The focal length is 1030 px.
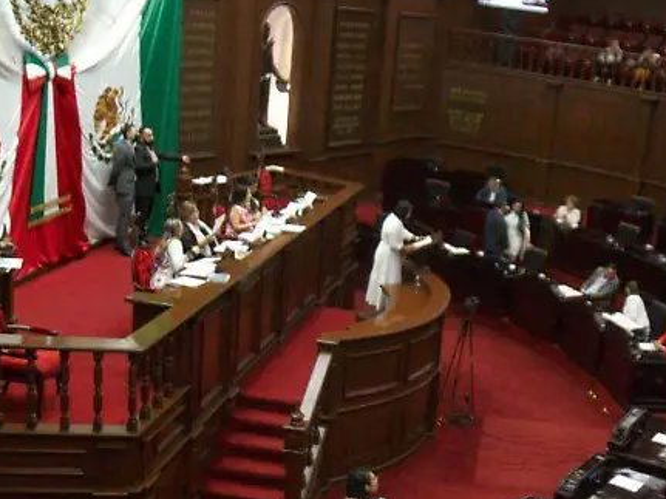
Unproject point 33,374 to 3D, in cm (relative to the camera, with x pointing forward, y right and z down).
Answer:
(798, -213, 92)

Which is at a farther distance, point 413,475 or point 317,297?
point 317,297

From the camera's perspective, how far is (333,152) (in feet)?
63.3

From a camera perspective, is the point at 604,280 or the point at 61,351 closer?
the point at 61,351

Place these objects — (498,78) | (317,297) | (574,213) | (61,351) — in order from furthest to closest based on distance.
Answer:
(498,78) → (574,213) → (317,297) → (61,351)

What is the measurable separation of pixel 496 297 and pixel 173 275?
22.4 feet

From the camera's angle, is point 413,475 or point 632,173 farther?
point 632,173

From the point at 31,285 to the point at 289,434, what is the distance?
3.91 m

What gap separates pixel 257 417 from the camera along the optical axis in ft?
31.8

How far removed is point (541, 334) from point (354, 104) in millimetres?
6993

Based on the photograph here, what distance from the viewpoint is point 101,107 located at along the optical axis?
1263cm

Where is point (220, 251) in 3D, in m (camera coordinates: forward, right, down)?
(10.40, -1.05, 0.02)

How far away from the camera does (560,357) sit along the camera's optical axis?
1381cm

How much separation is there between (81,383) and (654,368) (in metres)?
6.51

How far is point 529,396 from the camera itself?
40.7 ft

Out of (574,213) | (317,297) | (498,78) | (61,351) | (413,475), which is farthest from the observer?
(498,78)

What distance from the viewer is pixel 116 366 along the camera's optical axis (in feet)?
30.6

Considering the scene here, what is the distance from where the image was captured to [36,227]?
1153 centimetres

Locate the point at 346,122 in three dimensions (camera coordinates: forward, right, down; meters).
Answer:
(19.48, 0.32, -2.35)

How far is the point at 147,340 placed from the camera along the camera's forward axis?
7.87 metres

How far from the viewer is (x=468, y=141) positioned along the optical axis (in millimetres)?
21903

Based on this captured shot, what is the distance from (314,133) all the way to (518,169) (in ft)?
16.4

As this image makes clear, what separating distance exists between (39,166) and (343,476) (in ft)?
15.0
